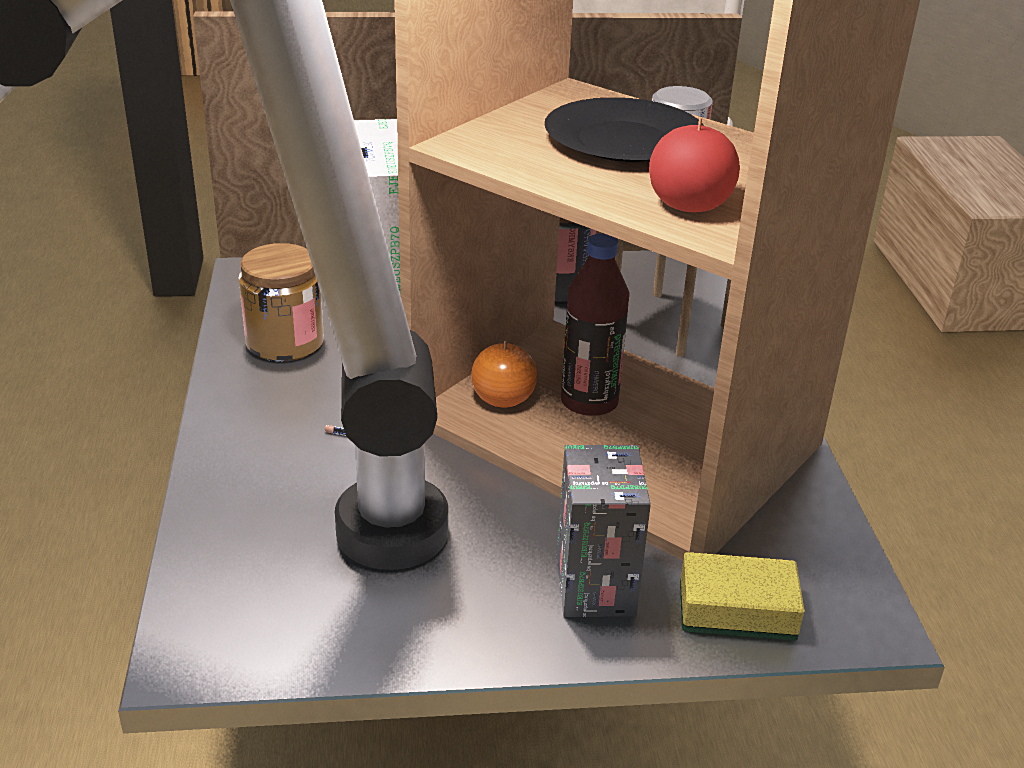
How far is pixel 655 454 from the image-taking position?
4.009 ft

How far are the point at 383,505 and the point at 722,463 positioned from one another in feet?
0.980

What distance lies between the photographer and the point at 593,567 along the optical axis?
1.015 m

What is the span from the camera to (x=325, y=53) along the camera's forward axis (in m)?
0.852

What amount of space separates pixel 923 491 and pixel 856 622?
3.961 ft

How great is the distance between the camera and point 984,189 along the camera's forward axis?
260.0cm

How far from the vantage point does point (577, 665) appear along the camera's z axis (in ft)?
3.284

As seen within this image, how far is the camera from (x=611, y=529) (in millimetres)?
992

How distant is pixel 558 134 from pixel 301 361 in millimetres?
433

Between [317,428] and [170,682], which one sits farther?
[317,428]

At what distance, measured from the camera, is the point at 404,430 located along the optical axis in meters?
1.009

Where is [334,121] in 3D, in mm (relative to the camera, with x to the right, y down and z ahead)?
(-128, -189, 873)

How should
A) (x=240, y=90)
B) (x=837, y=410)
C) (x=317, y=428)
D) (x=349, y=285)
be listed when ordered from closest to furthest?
(x=349, y=285) → (x=317, y=428) → (x=240, y=90) → (x=837, y=410)

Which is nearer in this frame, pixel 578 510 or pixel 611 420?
pixel 578 510

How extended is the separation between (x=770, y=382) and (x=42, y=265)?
2.146m

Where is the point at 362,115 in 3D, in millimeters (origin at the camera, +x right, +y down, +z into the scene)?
(-196, -352, 1589)

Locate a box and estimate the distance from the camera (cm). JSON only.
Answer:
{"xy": [602, 530], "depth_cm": 99.2}

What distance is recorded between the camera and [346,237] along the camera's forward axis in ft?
3.015

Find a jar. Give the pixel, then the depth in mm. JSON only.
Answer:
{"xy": [280, 302], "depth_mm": 1315}
